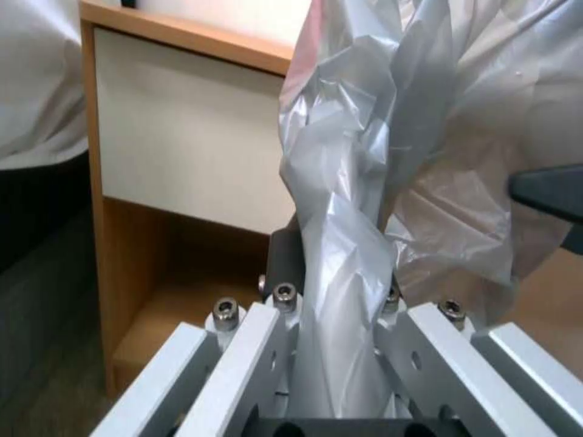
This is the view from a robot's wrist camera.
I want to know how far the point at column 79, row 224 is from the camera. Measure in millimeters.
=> 516 millimeters
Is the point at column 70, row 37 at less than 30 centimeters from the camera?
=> no
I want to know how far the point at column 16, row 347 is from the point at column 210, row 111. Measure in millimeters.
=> 406 millimeters
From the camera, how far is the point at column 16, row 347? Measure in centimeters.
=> 43.0 centimeters
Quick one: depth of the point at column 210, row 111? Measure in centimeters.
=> 32.1 centimeters
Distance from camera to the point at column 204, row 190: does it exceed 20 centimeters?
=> yes
